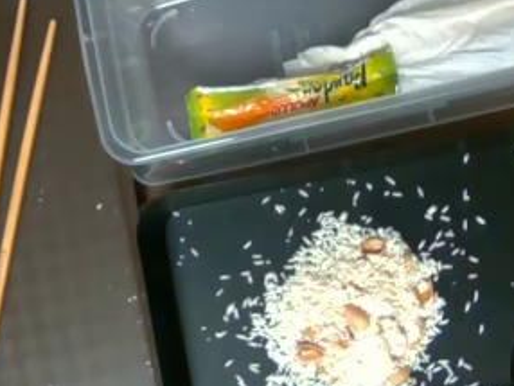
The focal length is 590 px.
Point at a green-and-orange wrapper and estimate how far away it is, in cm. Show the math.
Location: (225, 108)
Edges: (189, 115), (397, 72)
Size in the image = √((397 − 189)² + (115 − 72)²) = 212 px
Actual size ≈ 13.2 cm
Distance from the camera = focal length × actual size / size in the image = 590 × 13.2 / 212 = 36.7 cm
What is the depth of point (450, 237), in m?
0.369
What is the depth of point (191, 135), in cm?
40.1
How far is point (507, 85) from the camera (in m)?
0.344
